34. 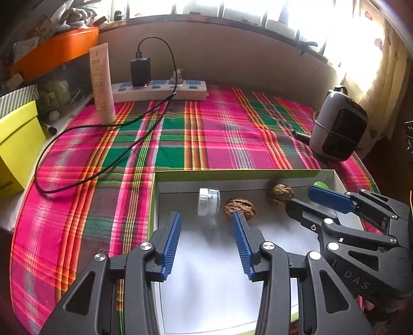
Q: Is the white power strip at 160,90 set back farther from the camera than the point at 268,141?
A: yes
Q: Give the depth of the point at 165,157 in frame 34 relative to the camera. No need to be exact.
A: Maybe 199 mm.
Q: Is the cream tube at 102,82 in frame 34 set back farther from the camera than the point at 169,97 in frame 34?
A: no
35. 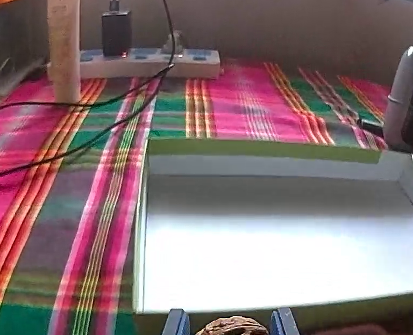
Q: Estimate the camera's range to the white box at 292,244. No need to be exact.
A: About 213 mm from the camera.
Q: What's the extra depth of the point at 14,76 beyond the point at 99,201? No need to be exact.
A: The point at 14,76 sits 241 mm further back.
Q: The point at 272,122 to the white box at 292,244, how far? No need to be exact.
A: Looks like 181 mm.
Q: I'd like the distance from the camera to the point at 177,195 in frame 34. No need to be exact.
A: Looks like 165 mm.
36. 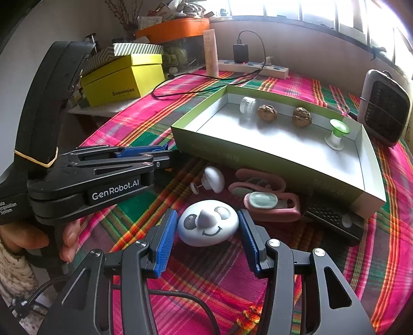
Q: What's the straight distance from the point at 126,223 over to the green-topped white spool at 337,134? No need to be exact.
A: 273 mm or so.
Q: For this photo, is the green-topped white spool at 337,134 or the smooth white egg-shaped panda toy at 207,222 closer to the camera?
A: The smooth white egg-shaped panda toy, by the look of it.
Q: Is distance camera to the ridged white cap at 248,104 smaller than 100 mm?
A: no
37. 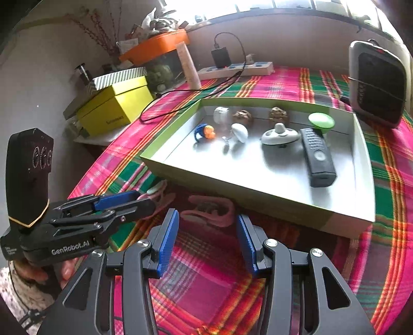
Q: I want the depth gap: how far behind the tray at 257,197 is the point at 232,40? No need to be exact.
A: Close to 311 mm.
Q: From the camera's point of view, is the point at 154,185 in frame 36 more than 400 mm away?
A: no
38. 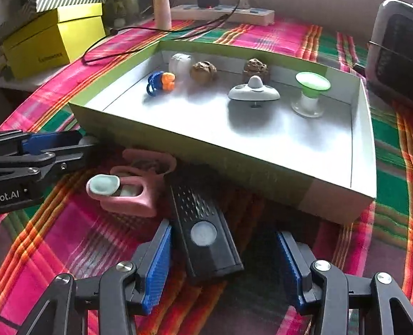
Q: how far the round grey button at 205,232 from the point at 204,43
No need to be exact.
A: ~209 mm
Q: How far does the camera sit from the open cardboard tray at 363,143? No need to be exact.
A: I'd say 127 mm.
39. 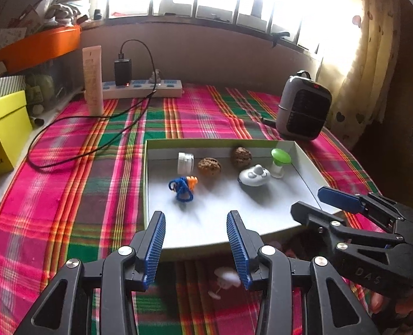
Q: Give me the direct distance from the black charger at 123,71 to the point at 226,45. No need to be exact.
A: They're about 344 mm apart.
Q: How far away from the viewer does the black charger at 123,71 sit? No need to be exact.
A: The black charger at 123,71 sits about 369 mm away.
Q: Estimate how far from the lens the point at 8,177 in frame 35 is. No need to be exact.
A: That's 257 mm.
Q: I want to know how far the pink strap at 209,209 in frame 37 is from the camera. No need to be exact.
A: That's 144 mm.
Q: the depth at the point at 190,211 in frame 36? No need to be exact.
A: Maybe 114 mm.
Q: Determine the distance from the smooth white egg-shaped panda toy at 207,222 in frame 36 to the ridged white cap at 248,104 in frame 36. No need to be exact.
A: Somewhere around 184 mm.
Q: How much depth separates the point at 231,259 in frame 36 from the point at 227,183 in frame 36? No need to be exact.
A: About 47 mm further away.
